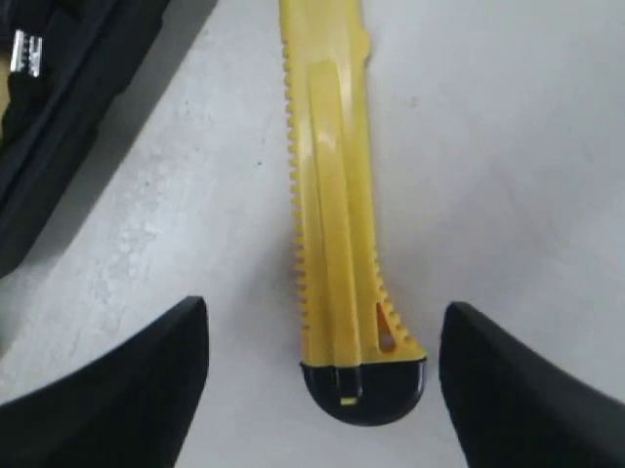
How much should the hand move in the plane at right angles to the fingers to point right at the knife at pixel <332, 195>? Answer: right by 0.005 meters; up by 0.031 meters
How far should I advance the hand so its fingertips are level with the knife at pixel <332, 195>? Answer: 0.030 meters
